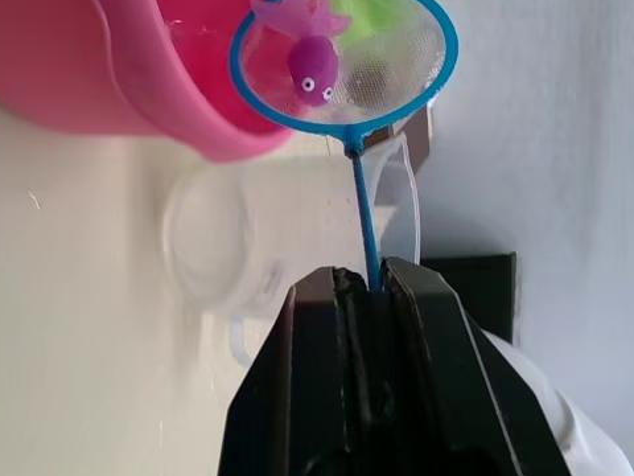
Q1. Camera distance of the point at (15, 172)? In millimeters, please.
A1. Close to 181 mm.

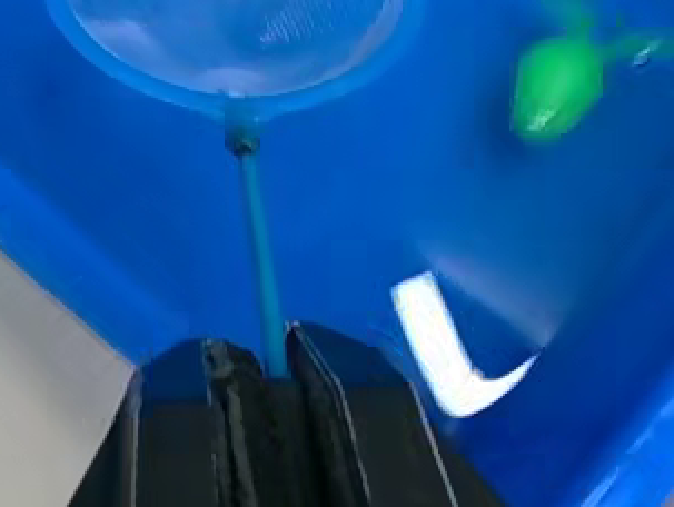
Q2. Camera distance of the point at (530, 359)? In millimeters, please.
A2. Close to 202 mm.

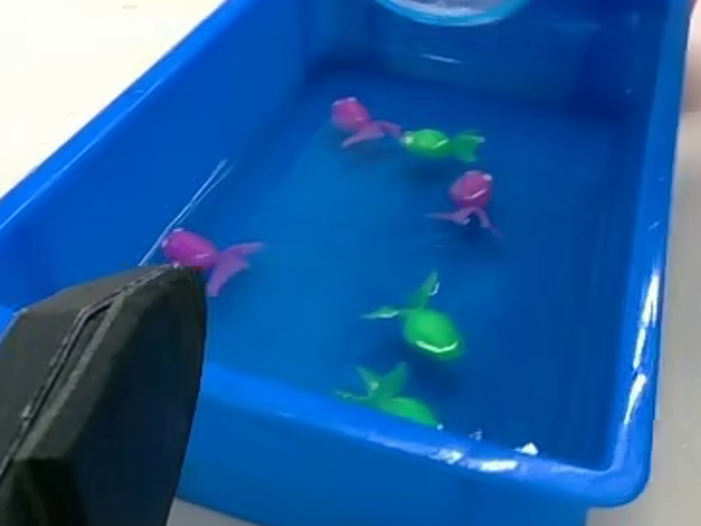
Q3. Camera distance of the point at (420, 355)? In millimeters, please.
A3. Close to 261 mm.

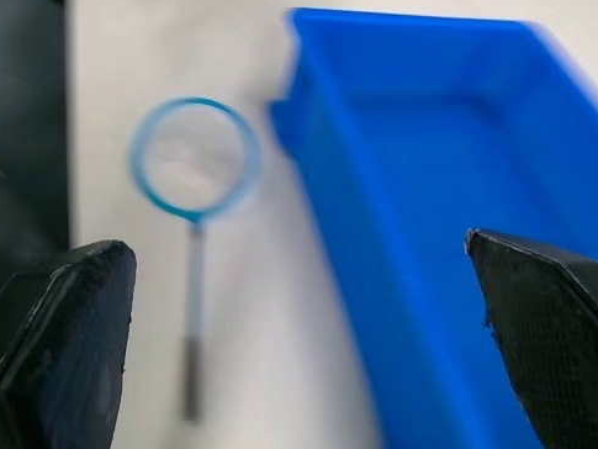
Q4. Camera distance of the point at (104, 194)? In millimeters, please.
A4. Close to 275 mm.

